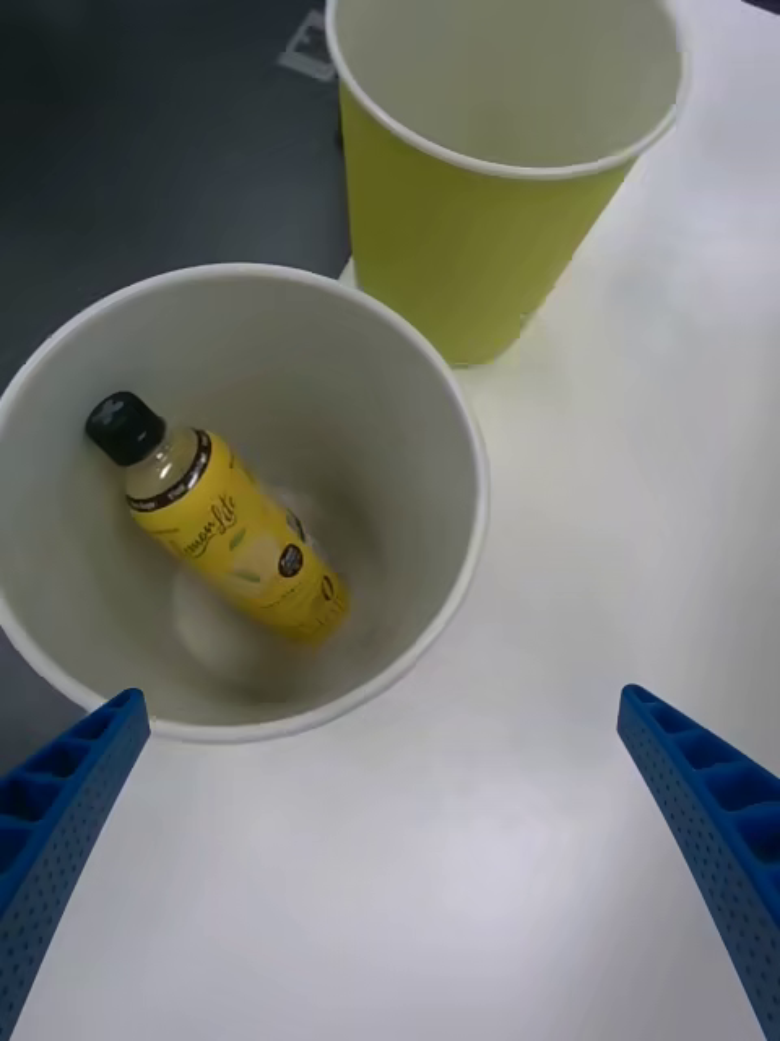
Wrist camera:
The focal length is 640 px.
The real-world width of the bottle is close to 2.2 inches.
The bottle is at a depth of 12.9 inches.
